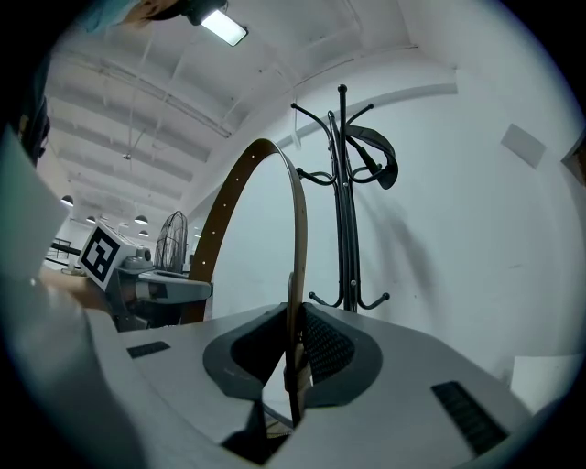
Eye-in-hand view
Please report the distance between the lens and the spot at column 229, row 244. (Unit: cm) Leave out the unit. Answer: 121.9
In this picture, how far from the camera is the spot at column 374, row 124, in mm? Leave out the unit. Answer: 633
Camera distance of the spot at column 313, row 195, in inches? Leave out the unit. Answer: 30.5
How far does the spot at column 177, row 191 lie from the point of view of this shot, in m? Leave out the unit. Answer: 3.743
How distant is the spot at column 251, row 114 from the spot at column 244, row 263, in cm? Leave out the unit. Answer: 240.9
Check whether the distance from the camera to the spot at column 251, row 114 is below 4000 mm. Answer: Yes
